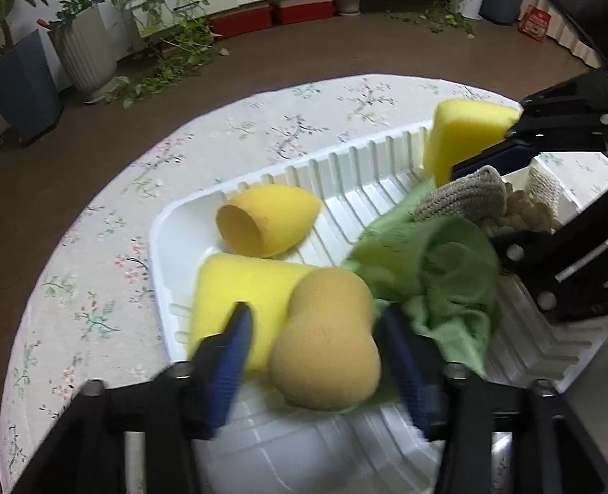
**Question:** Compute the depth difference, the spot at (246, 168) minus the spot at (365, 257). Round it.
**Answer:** 9cm farther.

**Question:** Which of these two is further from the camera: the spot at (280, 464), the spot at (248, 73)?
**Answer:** The spot at (248, 73) is more distant.

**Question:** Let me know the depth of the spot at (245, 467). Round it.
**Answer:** Estimated at 12cm.

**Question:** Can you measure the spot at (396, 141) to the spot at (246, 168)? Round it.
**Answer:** About 11cm, straight-line.

